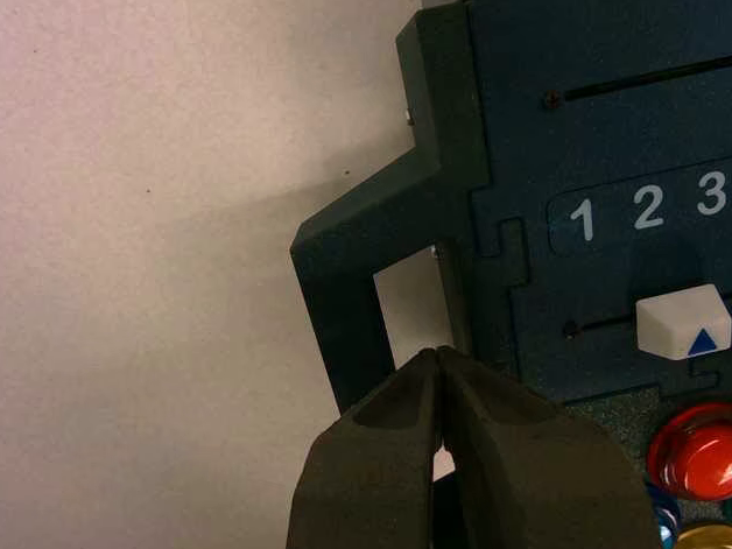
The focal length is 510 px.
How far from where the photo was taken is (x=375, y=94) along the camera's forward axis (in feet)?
0.60

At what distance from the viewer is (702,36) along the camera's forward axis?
9.6 centimetres

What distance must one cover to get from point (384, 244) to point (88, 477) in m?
0.22

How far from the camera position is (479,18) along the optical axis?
9.5 cm

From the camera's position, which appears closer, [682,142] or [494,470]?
[494,470]

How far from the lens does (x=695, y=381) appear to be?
12.8cm

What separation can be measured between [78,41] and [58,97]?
0.02 metres

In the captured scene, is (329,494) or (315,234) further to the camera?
(315,234)

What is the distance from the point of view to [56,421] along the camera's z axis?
0.24 m

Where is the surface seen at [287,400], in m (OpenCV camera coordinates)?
(-0.035, 0.058, 0.234)

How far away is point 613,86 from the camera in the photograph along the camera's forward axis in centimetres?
10.1

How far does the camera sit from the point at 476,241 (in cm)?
11.3

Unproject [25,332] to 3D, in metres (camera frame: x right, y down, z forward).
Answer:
(-0.141, 0.024, 0.220)

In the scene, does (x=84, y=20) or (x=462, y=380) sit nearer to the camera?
(x=462, y=380)

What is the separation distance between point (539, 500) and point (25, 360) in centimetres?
23.1

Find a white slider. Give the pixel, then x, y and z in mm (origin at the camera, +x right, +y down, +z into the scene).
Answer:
[682,322], at (71, 11, 108)

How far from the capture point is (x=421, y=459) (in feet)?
0.25
